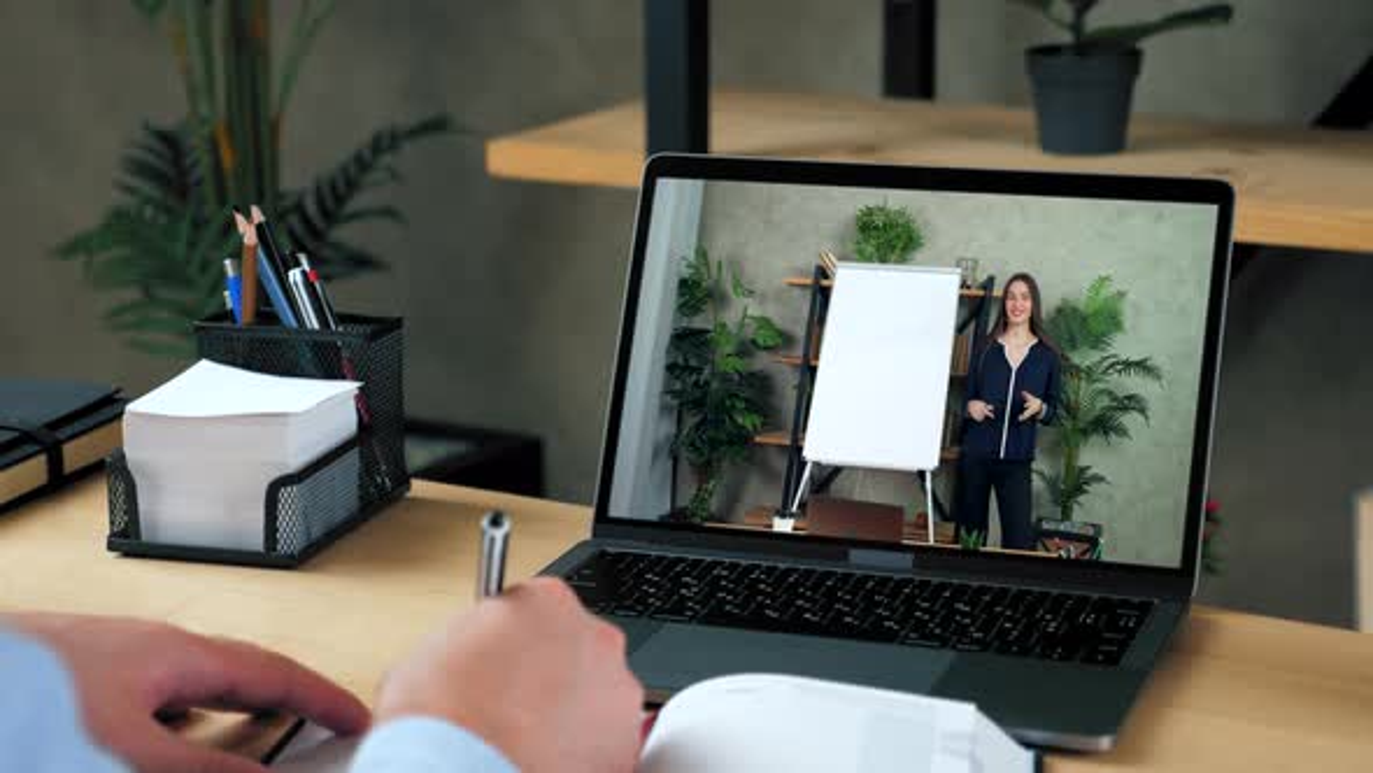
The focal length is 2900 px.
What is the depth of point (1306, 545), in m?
2.707
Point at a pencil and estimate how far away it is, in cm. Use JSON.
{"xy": [247, 268], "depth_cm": 154.6}
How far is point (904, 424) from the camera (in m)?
1.446
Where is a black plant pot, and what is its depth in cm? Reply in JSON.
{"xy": [1083, 96], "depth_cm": 208.7}
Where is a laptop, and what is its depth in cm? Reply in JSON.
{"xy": [913, 585], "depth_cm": 142.5}
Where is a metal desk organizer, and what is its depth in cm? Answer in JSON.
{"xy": [326, 476], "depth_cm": 149.9}
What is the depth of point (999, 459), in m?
1.430
